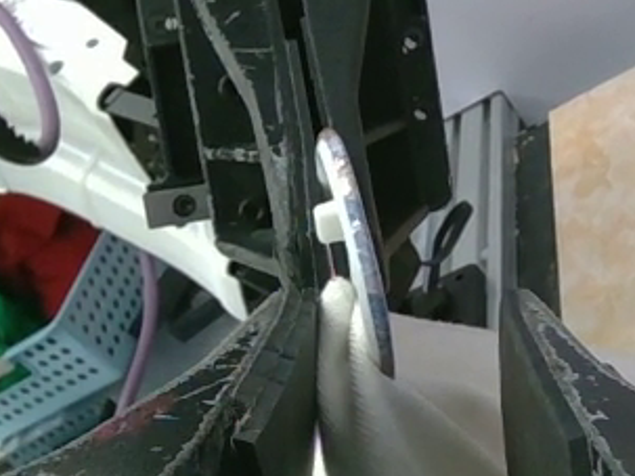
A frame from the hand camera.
From the surface at [311, 70] to the surface at [409, 87] it is 4.8cm.
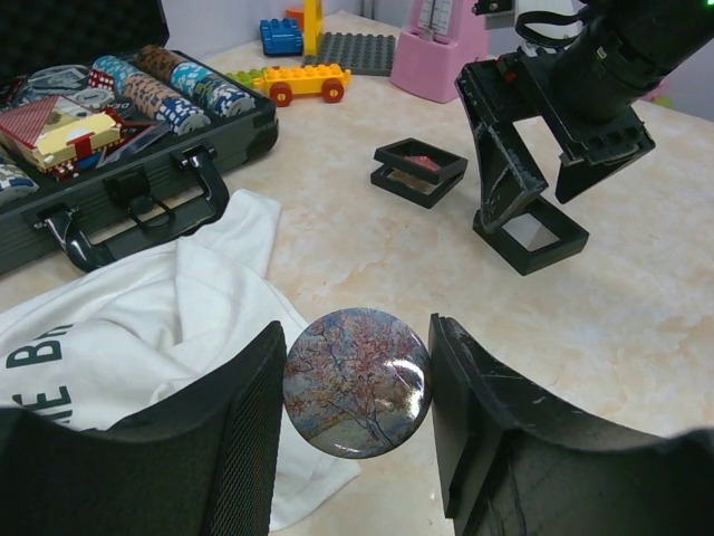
From the surface at [605, 222] to the surface at [269, 29] it is 53.5cm.
